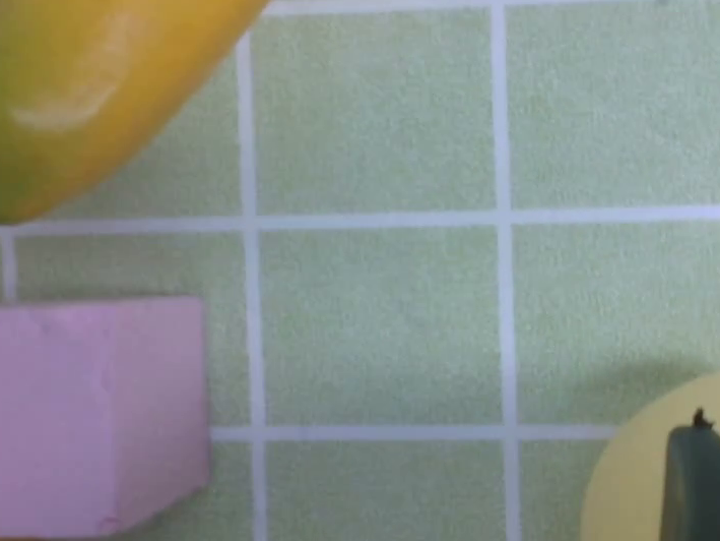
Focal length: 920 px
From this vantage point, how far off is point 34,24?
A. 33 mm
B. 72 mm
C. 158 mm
C

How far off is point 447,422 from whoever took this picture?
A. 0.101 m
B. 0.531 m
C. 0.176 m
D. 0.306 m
C

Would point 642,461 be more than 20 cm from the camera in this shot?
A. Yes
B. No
B

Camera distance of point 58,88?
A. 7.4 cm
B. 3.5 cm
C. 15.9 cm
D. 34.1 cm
C

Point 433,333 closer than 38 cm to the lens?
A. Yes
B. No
A

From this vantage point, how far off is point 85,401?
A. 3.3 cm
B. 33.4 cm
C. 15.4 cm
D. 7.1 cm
C

